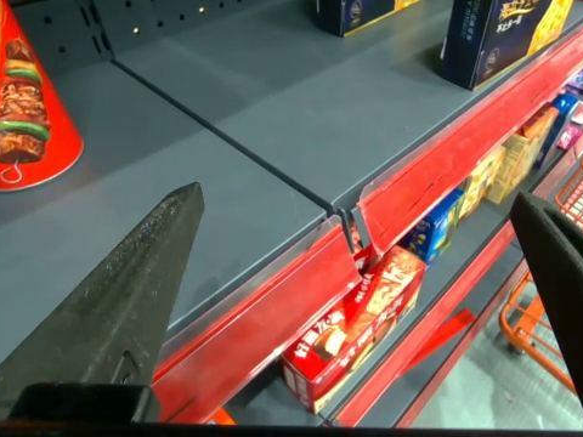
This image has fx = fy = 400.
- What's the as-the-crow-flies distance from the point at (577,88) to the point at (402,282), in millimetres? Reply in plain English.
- The real-world distance between the point at (577,88) and the point at (402,282) is approximately 730 millimetres.
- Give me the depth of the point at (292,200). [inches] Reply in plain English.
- The range from the camera to the point at (292,200) is 9.5 inches.
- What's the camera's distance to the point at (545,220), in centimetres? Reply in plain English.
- From the lens, the point at (545,220) is about 10.0 centimetres away.
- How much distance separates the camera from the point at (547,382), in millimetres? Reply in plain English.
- The distance from the camera to the point at (547,382) is 1014 millimetres.
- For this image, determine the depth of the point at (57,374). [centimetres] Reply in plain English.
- The point at (57,374) appears at a camera distance of 7.1 centimetres.
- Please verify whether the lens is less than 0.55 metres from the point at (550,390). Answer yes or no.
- No
